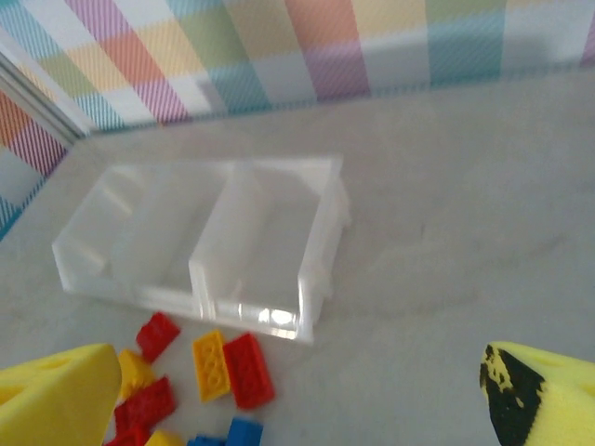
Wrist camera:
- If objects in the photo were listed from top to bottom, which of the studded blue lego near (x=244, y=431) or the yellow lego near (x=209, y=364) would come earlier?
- the yellow lego
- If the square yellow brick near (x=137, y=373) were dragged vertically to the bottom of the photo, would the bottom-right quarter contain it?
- no
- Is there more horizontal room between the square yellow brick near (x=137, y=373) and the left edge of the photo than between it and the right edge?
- no
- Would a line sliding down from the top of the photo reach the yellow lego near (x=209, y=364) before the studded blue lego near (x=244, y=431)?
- yes
